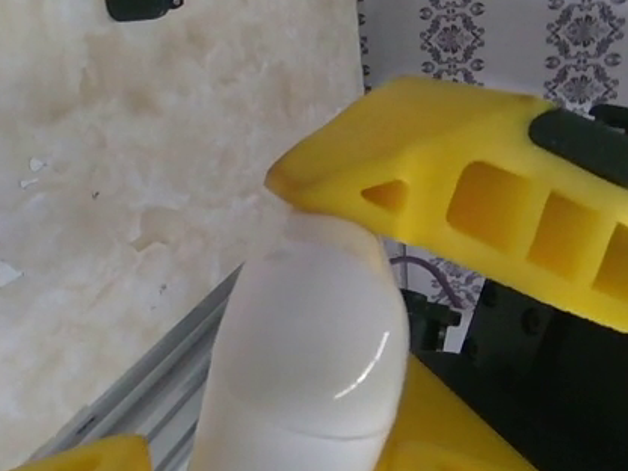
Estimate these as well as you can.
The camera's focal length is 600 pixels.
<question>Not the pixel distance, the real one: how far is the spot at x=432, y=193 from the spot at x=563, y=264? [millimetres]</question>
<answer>22 millimetres</answer>
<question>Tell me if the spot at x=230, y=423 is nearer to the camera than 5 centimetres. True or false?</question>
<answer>false</answer>
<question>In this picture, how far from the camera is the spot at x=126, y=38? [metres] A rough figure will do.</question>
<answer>0.34 metres</answer>
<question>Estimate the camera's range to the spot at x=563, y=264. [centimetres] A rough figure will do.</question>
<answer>9 centimetres</answer>
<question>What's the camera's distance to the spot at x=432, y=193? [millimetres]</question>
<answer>87 millimetres</answer>
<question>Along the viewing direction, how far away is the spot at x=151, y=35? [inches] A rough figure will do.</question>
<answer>14 inches</answer>
